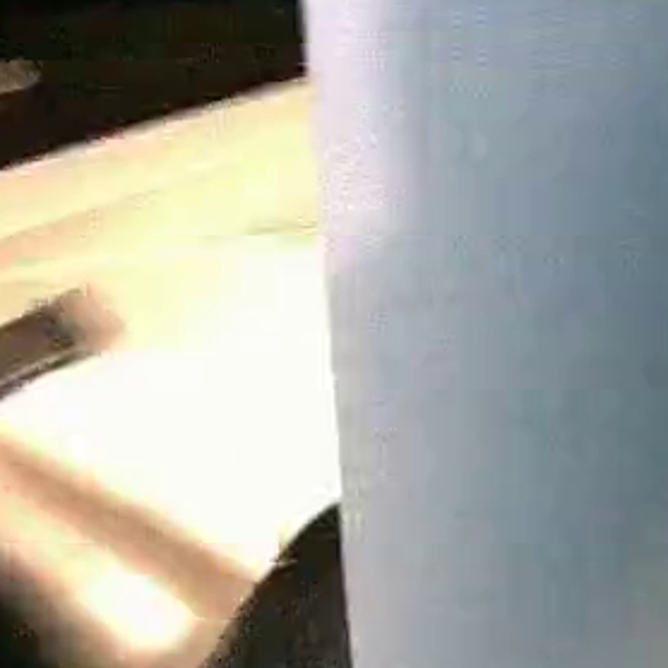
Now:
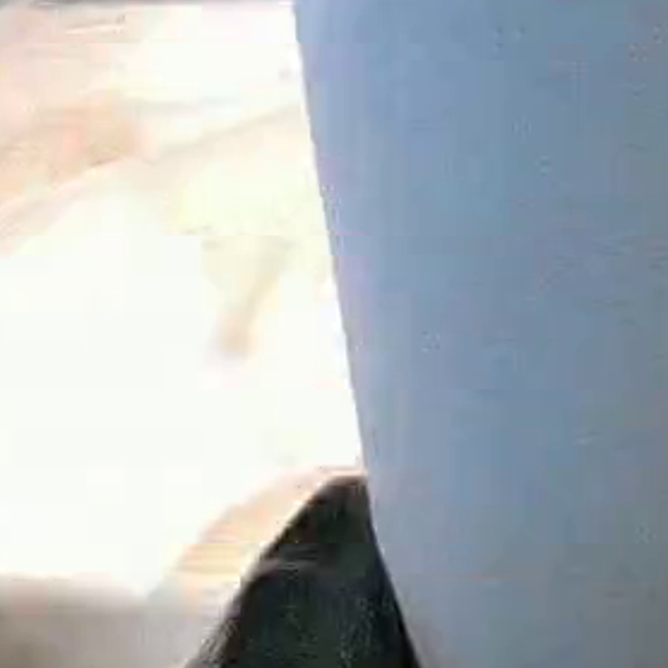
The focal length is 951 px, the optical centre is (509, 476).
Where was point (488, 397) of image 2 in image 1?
moved
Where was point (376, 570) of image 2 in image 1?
on the gripper
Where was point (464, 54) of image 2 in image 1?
moved
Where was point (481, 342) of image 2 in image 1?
moved
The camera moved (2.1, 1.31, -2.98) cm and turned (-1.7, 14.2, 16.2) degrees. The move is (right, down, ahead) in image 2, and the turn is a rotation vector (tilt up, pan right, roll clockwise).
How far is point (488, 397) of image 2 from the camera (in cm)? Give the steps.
Same point in image 1: it moved, so can't triangulate
Estimated depth ≈ 5.7 cm
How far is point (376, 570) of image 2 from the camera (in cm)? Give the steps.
Same point in image 1: it moves with the camera, so can't triangulate
Estimated depth ≈ 7.2 cm
